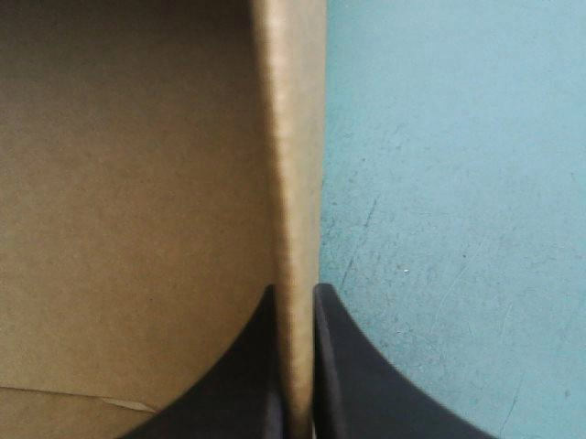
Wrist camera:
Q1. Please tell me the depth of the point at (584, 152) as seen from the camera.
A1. Around 38.7 centimeters.

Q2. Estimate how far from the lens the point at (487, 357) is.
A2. Around 33.6 centimeters.

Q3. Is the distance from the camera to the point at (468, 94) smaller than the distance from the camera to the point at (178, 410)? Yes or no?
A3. No.

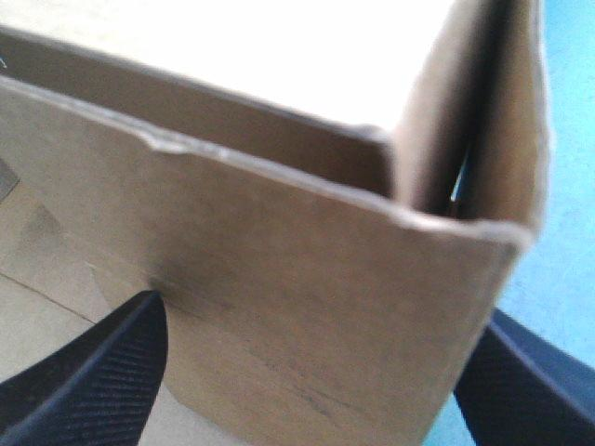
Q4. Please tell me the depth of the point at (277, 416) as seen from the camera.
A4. Around 15.3 centimeters.

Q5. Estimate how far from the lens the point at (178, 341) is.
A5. Around 14.7 centimeters.

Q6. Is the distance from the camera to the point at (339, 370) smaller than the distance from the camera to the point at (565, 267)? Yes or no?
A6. Yes.

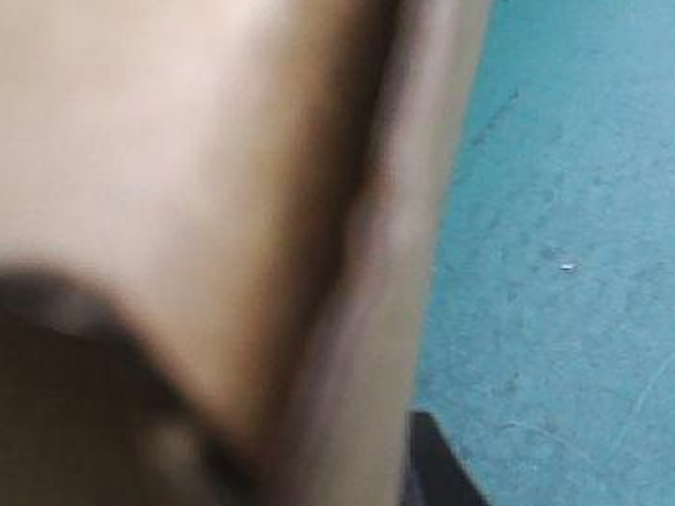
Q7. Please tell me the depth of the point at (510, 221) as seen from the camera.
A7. Around 25.5 centimeters.

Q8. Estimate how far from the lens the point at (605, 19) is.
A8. Around 29.3 centimeters.

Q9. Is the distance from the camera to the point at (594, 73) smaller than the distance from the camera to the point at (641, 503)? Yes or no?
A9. No.

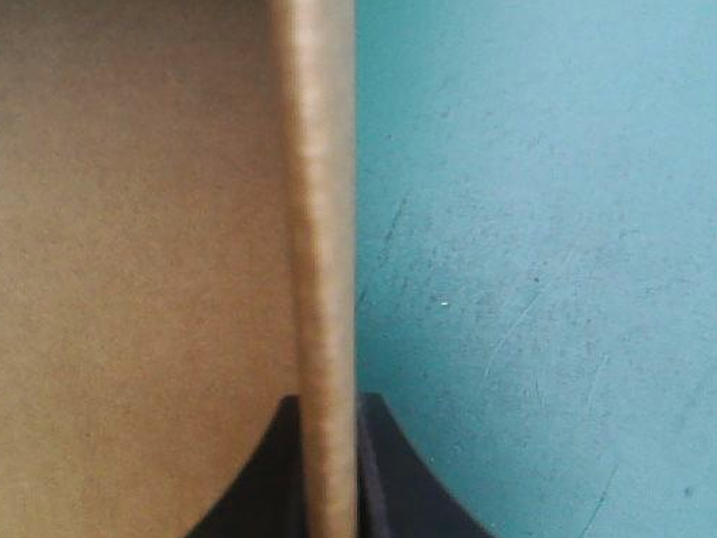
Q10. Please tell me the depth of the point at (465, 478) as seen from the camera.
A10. Around 34.7 centimeters.

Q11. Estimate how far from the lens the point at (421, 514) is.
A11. Around 8.3 centimeters.

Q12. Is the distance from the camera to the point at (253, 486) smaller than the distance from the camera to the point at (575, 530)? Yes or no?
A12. Yes.

